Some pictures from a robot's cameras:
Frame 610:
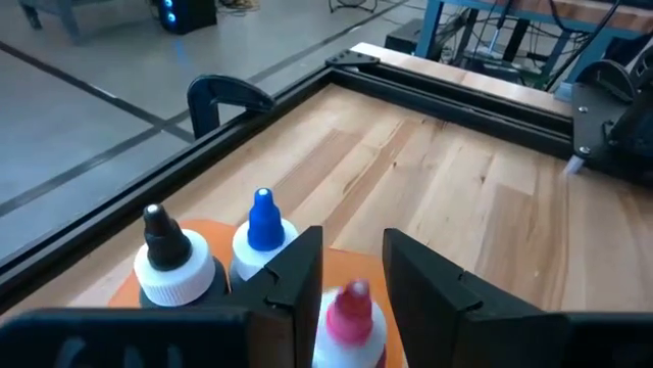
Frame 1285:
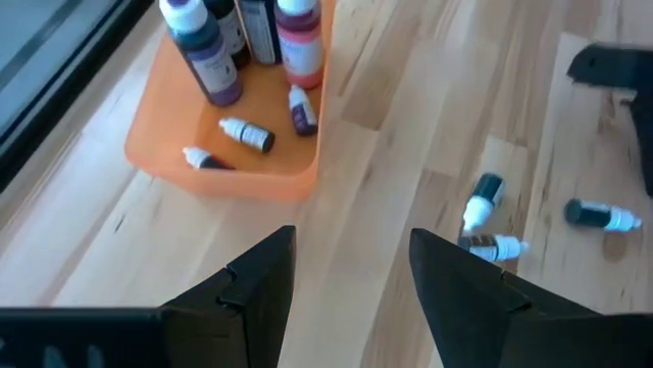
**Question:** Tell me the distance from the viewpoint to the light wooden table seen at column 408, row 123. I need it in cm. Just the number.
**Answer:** 30.2

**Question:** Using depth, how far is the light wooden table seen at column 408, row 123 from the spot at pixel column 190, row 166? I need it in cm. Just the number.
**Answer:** 19.6

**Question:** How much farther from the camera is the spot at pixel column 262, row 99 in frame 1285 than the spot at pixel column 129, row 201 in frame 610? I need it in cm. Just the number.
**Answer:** 4.4

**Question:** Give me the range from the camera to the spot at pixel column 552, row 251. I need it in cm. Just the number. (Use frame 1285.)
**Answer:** 25.5

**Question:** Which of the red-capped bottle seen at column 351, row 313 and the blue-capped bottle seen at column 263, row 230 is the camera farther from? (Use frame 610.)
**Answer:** blue-capped bottle

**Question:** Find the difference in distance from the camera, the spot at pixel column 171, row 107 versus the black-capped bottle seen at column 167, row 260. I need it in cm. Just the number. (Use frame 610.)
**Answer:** 187.7

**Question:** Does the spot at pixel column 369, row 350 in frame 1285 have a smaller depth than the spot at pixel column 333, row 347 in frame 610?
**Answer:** No

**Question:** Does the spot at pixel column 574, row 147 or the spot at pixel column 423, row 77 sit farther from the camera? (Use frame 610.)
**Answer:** spot at pixel column 423, row 77

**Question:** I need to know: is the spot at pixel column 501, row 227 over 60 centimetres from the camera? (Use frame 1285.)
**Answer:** No

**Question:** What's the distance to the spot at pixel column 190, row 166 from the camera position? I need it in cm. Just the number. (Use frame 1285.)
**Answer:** 27.9

